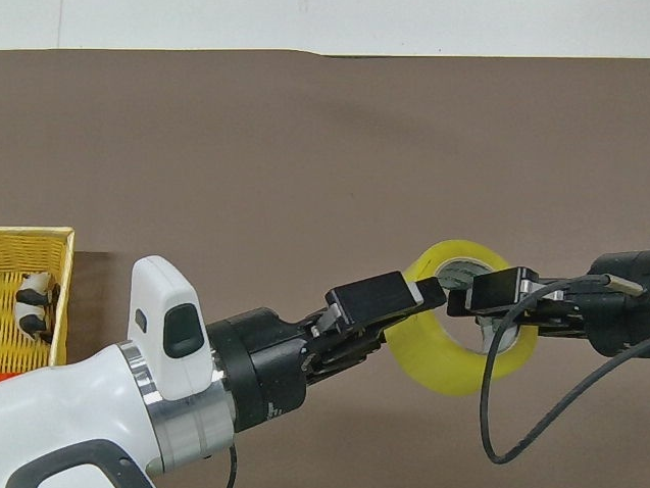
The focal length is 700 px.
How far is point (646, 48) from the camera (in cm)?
93.9
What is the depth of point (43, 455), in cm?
38.2
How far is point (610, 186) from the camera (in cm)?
90.6
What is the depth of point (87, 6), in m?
0.938
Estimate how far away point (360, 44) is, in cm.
93.6
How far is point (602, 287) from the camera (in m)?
0.478
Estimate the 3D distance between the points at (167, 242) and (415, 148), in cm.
34.4
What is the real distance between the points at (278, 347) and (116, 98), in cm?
62.3
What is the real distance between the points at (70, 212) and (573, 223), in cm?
64.5
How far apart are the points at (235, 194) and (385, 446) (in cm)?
37.3
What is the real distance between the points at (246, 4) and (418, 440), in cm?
62.0
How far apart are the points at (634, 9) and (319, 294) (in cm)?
57.7
